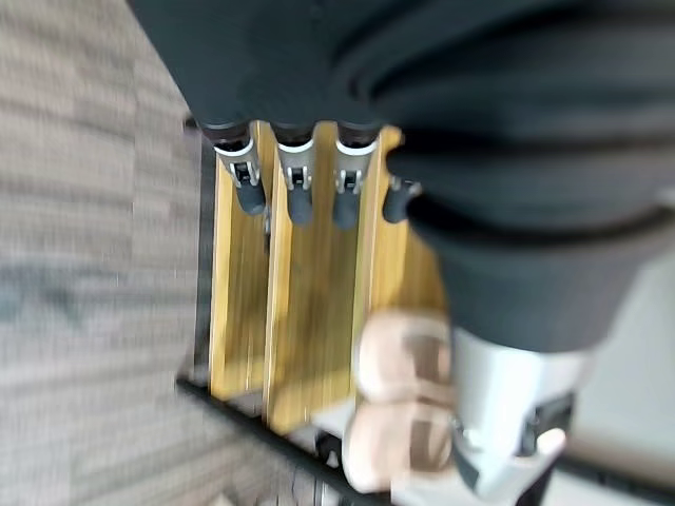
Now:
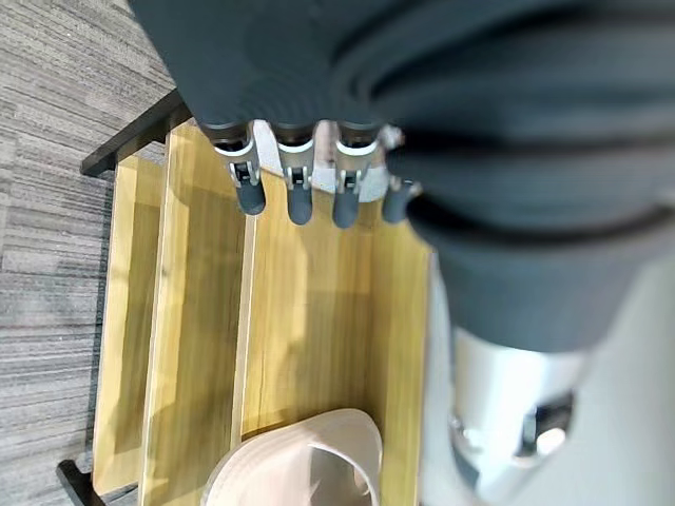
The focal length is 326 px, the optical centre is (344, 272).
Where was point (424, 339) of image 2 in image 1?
hidden
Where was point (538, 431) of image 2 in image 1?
on the gripper
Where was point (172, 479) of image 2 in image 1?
[286, 370]
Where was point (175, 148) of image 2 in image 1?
hidden
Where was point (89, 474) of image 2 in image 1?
[202, 382]
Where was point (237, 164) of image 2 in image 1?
on the gripper
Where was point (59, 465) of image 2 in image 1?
[176, 376]
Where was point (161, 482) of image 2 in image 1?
[280, 371]
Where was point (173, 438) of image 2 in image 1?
[287, 338]
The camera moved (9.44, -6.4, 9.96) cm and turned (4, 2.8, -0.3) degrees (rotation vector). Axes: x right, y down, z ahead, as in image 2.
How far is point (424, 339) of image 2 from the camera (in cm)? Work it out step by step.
Match in image 1: hidden, so can't triangulate
Depth ≈ 39.8 cm
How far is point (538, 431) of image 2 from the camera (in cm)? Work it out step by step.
Match in image 1: it moves with the camera, so can't triangulate
Depth ≈ 6.0 cm
